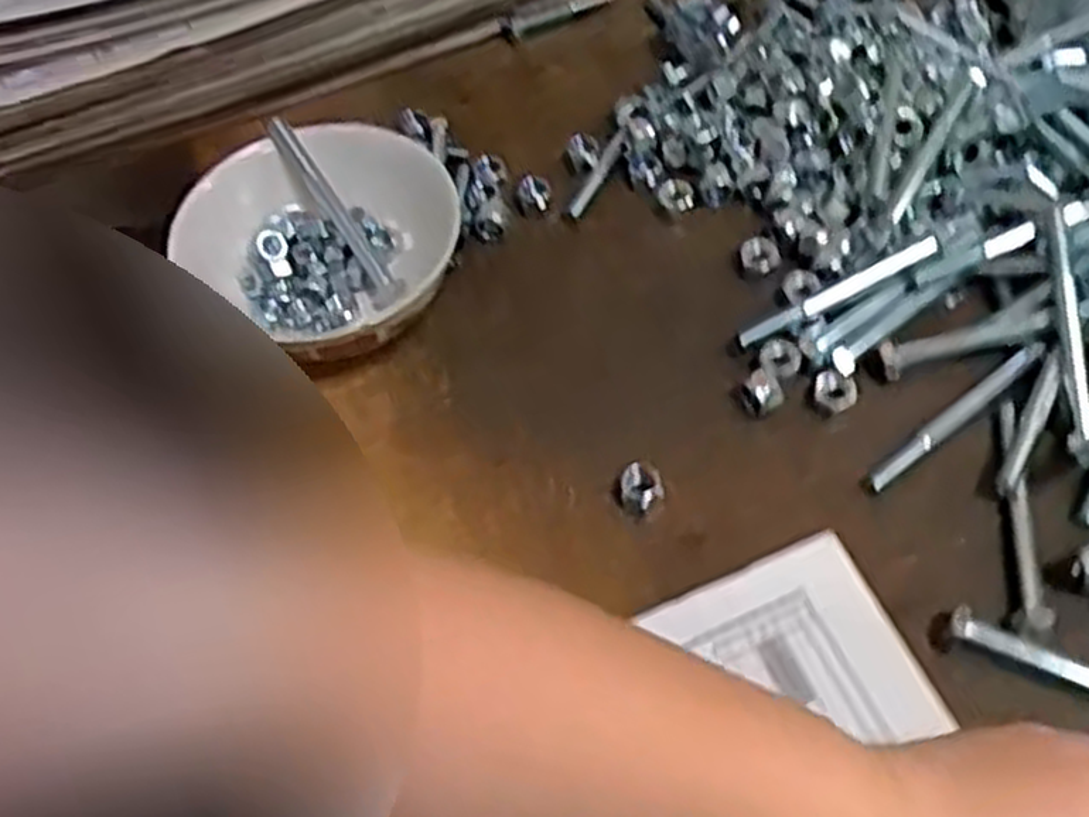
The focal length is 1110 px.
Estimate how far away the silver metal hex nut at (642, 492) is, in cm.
47.2
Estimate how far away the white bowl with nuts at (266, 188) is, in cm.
53.4
